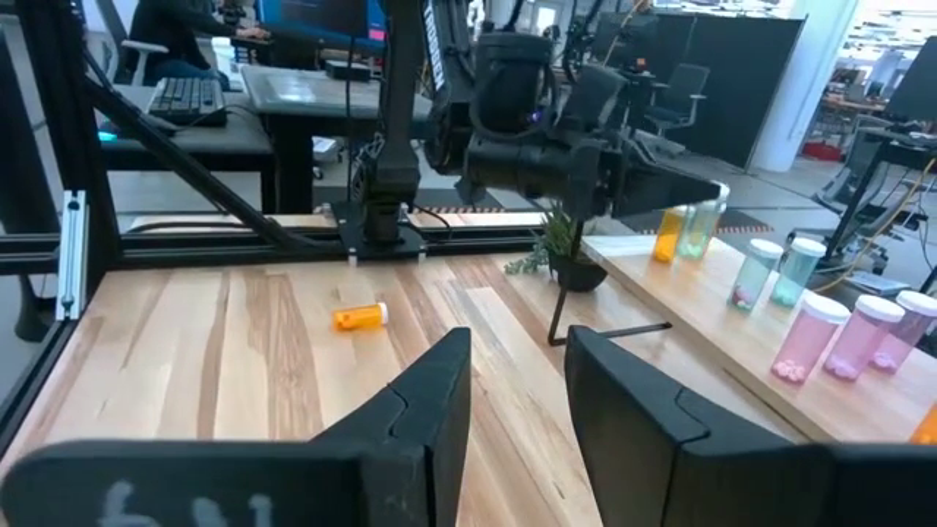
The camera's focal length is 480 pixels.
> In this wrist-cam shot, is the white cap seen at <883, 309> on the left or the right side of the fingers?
It's right for the white cap seen at <883, 309>.
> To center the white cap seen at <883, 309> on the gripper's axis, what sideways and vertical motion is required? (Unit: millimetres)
Shift 274 millimetres right and 87 millimetres down.
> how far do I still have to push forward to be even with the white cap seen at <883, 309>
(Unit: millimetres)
198 millimetres forward.
